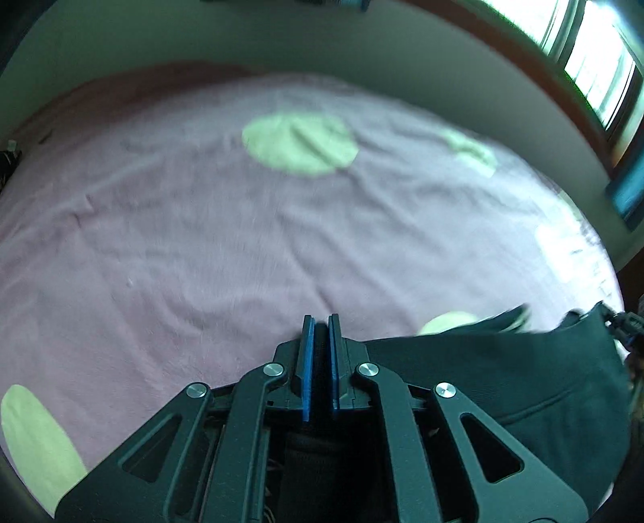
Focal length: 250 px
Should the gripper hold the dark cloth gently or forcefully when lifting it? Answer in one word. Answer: Gently
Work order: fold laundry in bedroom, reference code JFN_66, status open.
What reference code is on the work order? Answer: JFN_66
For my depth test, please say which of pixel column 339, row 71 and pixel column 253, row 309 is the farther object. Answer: pixel column 339, row 71
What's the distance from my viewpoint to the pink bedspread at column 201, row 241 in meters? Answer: 0.129
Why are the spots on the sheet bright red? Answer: They aren't red; the spots are pale green.
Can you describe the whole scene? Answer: A pinkish-purple sheet with pale green spots covers a wide surface that looks like a bed. A dark green cloth lies on it at the right, near a black gripper at the bottom. A bright window is in the upper right corner.
